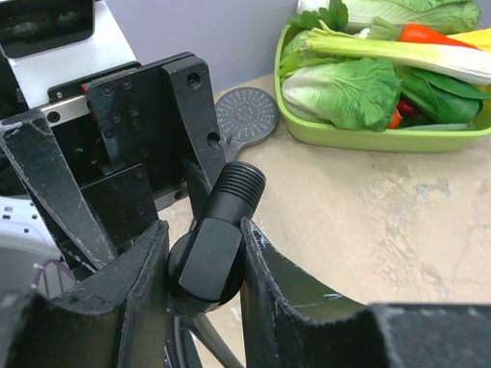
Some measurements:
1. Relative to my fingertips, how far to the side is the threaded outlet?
0.6 inches to the right.
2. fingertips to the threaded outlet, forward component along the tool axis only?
0.7 inches.
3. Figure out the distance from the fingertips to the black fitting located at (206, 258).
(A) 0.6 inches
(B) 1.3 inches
(B)
